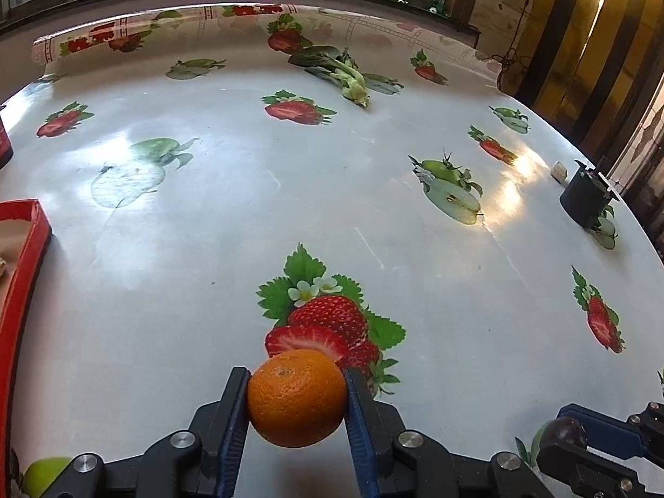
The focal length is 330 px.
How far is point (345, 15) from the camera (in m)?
0.396
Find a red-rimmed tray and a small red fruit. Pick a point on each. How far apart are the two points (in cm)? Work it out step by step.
Red-rimmed tray: at (10, 322), depth ≈ 12.2 cm
Small red fruit: at (283, 340), depth ≈ 16.4 cm
Difference in the image plane ≈ 13.8 cm
Depth difference = 16.4 − 12.2 = 4.2 cm
Total distance = √(difference in the image plane² + depth difference²) = √(13.8² + 4.2²) = 14.4 cm
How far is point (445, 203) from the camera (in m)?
0.249
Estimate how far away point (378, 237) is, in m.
0.213
